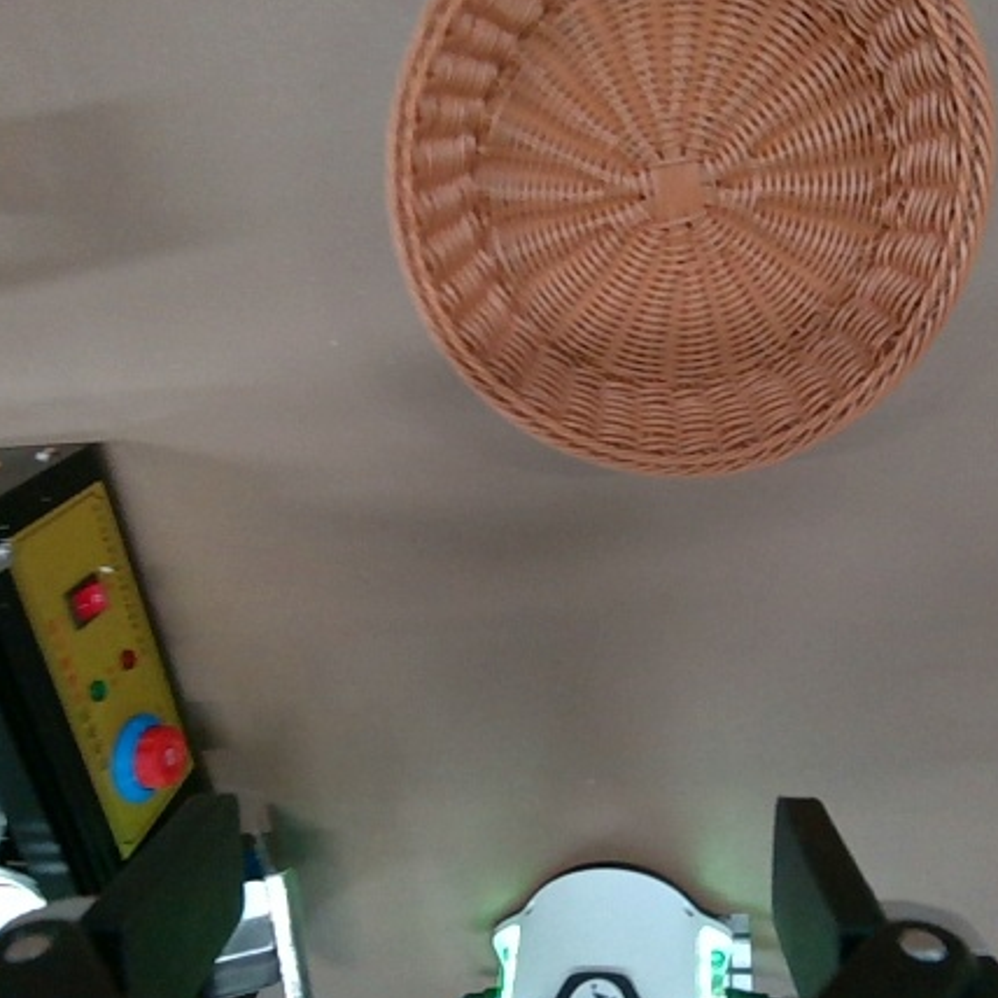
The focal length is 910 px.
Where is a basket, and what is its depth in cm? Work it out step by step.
Pixel: (693, 171)
Opposite edges: (392, 212), (985, 212)
Size in pixels = 985 - 392 = 593 px
Real size ~ 28.8 cm
Distance = focal length * real size / size in pixels = 910 * 28.8 / 593 = 44.2 cm
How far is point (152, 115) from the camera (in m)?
0.500
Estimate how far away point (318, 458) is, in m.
0.576
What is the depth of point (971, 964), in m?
0.101
